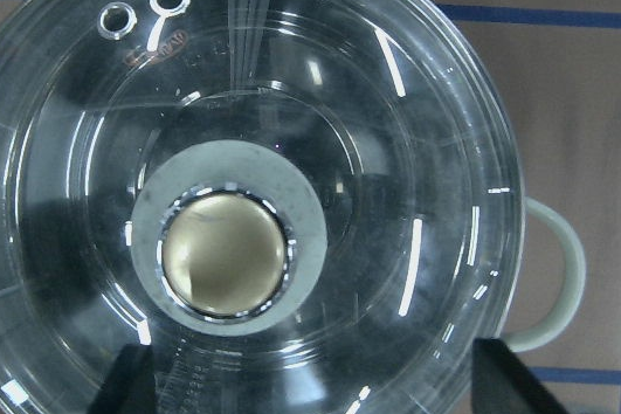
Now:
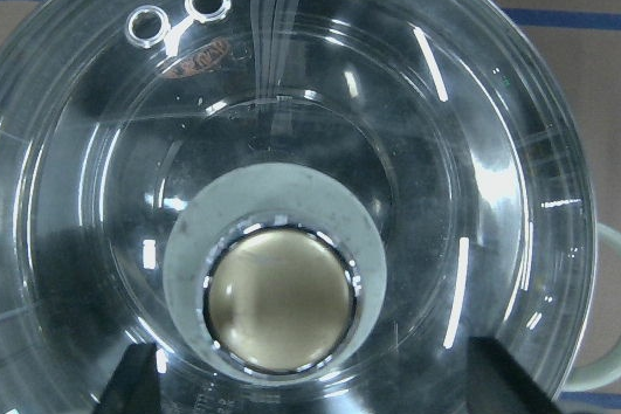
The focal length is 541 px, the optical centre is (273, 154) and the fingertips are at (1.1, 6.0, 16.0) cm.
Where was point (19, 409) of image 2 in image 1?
[18, 380]
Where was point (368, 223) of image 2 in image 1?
[310, 194]
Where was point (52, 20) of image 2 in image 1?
[33, 16]
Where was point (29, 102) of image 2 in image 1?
[15, 91]
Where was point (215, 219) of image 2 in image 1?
[174, 187]
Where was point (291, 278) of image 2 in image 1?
[233, 236]
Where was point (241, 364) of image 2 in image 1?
[193, 310]
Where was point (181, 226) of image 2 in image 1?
[146, 195]
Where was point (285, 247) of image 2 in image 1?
[230, 209]
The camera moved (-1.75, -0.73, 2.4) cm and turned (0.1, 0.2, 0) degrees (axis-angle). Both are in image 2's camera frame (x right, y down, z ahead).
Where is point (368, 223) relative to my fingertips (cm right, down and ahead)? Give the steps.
In image 1: (310, 194)
Lens distortion: small
With the camera's turn undone = (310, 194) rotated by (-0.1, -0.2, 0) degrees = (308, 195)
Disparity in x = 308 - 368 = -60 px
Pixels from centre = 308 - 273 = 35 px
Depth = (focal length * move right - pixels from centre * move ahead) / disparity = (541 * (-1.75) - 35 * 2.4) / (-60) = (-946.75 - 84) / (-60) = -1030.75 / (-60) = 17.2 cm
Right of the camera = (x - centre x) * depth / focal length = (368 - 273) * 17.2 / 541 = 3.0 cm
Down from the camera = (y - centre y) * depth / focal length = (223 - 154) * 17.2 / 541 = 2.2 cm
From the fingertips = (right, down, depth) - fingertips = (3.0, 2.2, 17.2) - (1.1, 6.0, 16.0) = (1.9, -3.8, 1.2) cm
Would closing now pinch that exact spot? no
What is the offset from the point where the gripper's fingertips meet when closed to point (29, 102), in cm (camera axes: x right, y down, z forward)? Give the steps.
In image 1: (15, 91)
Lens distortion: small
With the camera's turn undone = (15, 91) rotated by (-0.1, -0.2, 0) degrees = (13, 92)
Disparity in x = 13 - 29 = -16 px
Pixels from centre = 13 - 273 = -260 px
Depth = (focal length * move right - pixels from centre * move ahead) / disparity = (541 * (-1.75) - (-260) * 2.4) / (-16) = (-946.75 - (-624)) / (-16) = -322.75 / (-16) = 20.2 cm
Right of the camera = (x - centre x) * depth / focal length = (29 - 273) * 20.2 / 541 = -9.1 cm
Down from the camera = (y - centre y) * depth / focal length = (102 - 154) * 20.2 / 541 = -1.9 cm
From the fingertips = (right, down, depth) - fingertips = (-9.1, -1.9, 20.2) - (1.1, 6.0, 16.0) = (-10.2, -7.9, 4.2) cm
Would closing now pinch that exact spot? no
